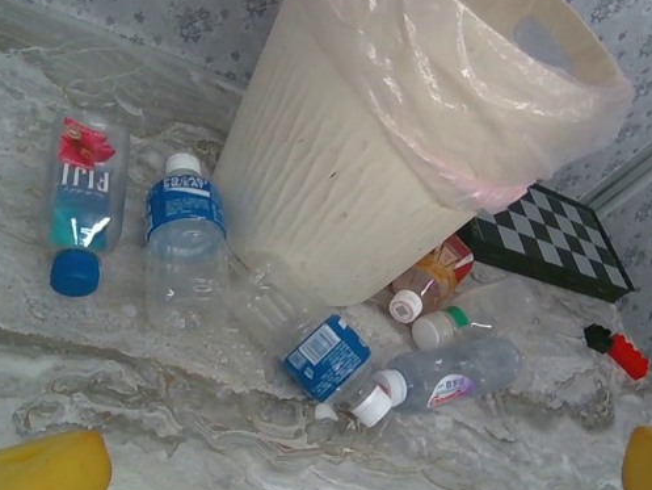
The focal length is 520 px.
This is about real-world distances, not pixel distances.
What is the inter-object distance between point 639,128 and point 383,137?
2.356 feet

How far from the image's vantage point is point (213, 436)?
14.89 inches

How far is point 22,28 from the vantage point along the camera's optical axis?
0.532 meters

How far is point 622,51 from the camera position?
722 millimetres

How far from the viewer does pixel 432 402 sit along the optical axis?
17.59 inches

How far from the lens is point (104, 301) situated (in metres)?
0.401

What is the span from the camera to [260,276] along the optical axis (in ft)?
1.420

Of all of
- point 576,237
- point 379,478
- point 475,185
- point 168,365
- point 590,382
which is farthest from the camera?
point 576,237

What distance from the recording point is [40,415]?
1.095 ft

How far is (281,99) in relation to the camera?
1.258 ft

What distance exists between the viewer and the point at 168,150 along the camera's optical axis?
53.0 centimetres

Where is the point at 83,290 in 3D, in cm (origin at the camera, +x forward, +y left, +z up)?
(36.8, 16.9, -3.2)

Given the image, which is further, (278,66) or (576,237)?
(576,237)

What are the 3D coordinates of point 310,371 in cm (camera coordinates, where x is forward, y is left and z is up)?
(40.1, 1.2, -9.8)

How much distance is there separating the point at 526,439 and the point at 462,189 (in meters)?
0.326

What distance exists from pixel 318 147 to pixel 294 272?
0.128m

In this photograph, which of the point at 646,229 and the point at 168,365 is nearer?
the point at 168,365

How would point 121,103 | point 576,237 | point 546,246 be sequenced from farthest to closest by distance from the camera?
point 576,237 > point 546,246 > point 121,103

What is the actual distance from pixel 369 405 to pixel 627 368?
1.659ft

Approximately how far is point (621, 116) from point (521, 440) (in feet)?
1.135

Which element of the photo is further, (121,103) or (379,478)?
(121,103)

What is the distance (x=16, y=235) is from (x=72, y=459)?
0.371m

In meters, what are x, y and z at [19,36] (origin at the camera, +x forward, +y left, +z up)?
(0.523, 0.298, 0.203)
